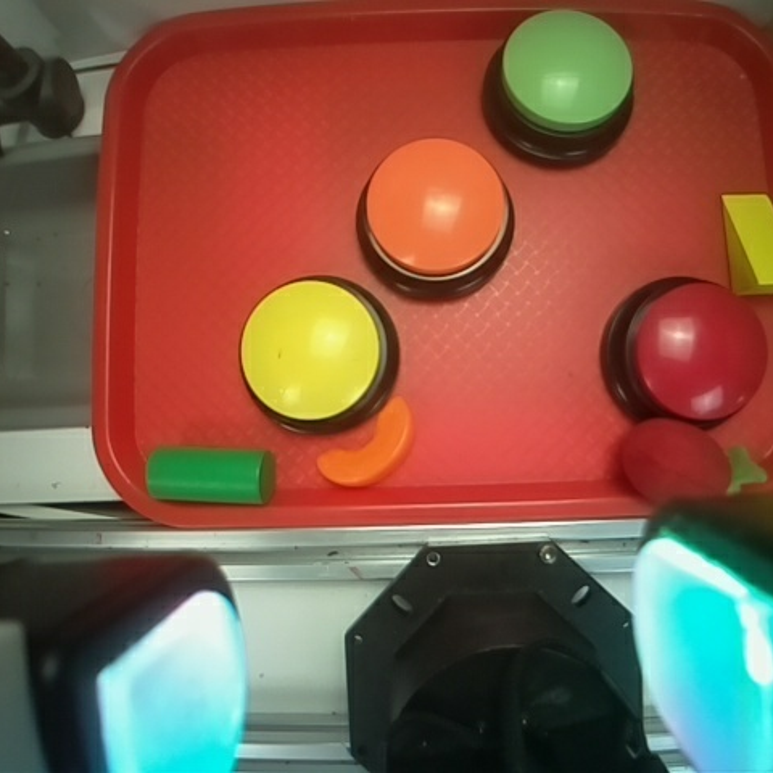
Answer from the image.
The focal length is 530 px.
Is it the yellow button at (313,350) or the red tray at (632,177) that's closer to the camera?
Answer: yellow button
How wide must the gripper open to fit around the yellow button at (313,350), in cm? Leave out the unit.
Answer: 7
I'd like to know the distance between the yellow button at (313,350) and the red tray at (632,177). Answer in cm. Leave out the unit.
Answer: 21
